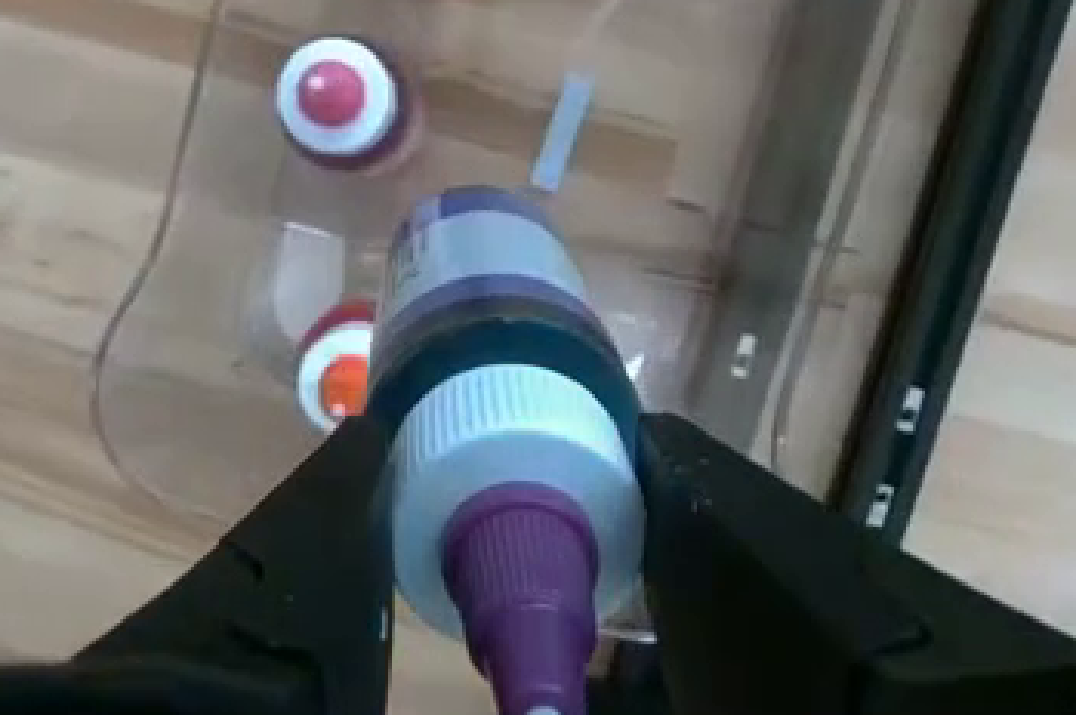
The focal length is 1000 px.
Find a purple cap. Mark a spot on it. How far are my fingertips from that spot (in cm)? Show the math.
Where the fingertips would meet: pixel (531, 453), depth ≈ 10.9 cm
Purple cap: pixel (516, 531), depth ≈ 8.9 cm
Ahead = object depth - fingertip depth = 8.9 - 10.9 = -2.0 cm
Right of the fingertips ≈ -0.3 cm
Down from the fingertips ≈ 0.4 cm
Straight-line distance = sqrt(ahead^2 + right^2 + down^2) = sqrt((-2.0)^2 + (-0.3)^2 + 0.4^2) = 2.1 cm
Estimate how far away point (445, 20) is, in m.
0.329
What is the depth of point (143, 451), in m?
0.346
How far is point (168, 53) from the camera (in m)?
0.334
